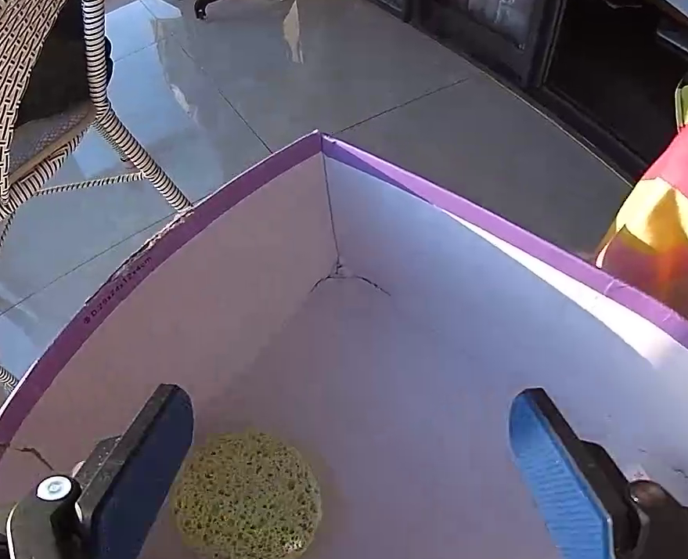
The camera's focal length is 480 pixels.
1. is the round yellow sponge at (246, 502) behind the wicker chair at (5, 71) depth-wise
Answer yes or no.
no
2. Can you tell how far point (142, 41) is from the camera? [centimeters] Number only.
135.0
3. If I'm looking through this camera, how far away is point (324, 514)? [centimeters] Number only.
22.9
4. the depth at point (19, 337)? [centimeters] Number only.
79.2
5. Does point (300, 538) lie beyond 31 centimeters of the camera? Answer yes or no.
no
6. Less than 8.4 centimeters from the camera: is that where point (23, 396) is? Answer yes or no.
no
